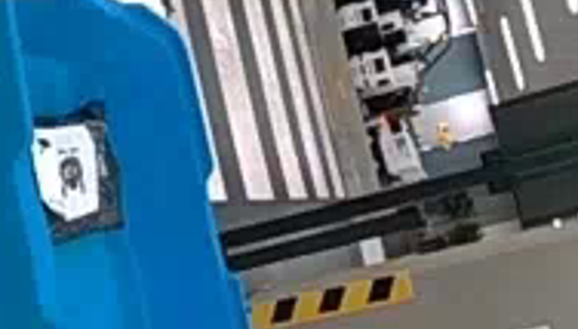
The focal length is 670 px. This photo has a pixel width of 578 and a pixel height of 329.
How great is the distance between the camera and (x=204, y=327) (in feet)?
1.659

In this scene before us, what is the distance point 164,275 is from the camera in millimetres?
510

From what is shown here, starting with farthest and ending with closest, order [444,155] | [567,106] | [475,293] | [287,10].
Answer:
[444,155] > [287,10] > [475,293] > [567,106]

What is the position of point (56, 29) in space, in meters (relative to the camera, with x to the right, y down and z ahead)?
(-0.150, -0.088, 0.442)

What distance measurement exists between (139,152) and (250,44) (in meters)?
3.979

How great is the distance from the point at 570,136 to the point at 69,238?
4.904 feet

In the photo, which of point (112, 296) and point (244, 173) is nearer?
point (112, 296)

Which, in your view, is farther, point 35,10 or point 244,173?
point 244,173

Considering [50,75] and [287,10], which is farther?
[287,10]

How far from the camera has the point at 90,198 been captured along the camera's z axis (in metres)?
0.428

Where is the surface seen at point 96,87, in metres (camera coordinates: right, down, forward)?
(-0.144, -0.058, 0.513)

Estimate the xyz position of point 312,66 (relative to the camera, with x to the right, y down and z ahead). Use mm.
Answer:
(237, -983, 6717)

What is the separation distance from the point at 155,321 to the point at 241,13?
13.237ft

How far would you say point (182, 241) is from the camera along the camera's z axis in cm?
51.6

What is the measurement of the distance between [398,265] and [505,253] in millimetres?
454

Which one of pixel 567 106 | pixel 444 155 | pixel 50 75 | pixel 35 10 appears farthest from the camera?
pixel 444 155

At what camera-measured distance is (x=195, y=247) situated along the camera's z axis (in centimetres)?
51.5

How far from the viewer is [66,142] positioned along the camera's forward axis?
406 millimetres

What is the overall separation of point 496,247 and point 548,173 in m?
0.858

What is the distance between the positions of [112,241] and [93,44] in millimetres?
143

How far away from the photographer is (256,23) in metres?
4.694

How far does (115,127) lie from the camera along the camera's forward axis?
0.524 meters

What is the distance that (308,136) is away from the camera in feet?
18.519
